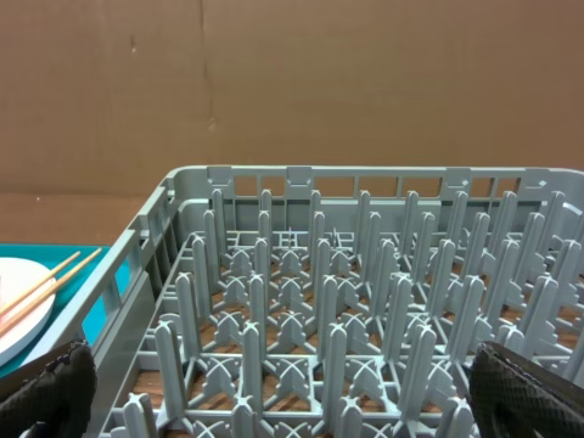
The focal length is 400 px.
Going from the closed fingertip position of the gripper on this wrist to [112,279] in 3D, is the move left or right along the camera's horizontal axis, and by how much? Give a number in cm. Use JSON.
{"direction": "left", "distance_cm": 12.6}

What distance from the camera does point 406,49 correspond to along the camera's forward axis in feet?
1.75

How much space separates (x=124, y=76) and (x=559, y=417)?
61.5 centimetres

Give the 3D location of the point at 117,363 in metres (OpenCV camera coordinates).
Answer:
(-0.123, 0.102, 0.274)

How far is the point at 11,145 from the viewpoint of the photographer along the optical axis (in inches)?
24.04

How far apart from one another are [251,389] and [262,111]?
0.42 metres

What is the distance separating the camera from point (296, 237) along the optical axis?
0.48 m

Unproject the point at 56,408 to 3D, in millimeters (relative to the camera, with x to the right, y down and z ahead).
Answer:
(-48, 39, 79)

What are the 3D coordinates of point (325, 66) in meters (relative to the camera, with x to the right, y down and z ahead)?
(0.046, -0.211, 0.544)

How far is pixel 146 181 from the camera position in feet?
2.06

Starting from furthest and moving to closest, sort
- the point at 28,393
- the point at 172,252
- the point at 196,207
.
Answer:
the point at 196,207 → the point at 172,252 → the point at 28,393

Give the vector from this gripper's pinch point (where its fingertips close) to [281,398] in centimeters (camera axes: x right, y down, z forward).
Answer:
(-0.5, 9.7, 19.4)

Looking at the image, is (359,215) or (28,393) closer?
(28,393)

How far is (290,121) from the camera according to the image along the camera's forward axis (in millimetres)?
578

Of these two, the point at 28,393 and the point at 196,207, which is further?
the point at 196,207

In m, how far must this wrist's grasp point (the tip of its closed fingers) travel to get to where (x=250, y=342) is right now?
0.15

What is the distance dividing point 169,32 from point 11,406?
0.56 metres

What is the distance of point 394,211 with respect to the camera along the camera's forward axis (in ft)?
1.55

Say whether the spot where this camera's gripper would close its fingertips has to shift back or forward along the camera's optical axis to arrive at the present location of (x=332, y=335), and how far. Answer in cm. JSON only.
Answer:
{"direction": "forward", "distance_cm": 14.4}

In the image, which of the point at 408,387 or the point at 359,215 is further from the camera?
the point at 359,215

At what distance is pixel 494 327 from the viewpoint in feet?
1.19

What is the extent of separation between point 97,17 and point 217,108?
0.20 meters

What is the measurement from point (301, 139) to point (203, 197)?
190mm

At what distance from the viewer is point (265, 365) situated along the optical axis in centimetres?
30.9

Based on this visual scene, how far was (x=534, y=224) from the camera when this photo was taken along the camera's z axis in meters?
0.44

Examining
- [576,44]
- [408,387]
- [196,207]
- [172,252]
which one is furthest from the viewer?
[576,44]

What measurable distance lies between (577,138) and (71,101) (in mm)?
746
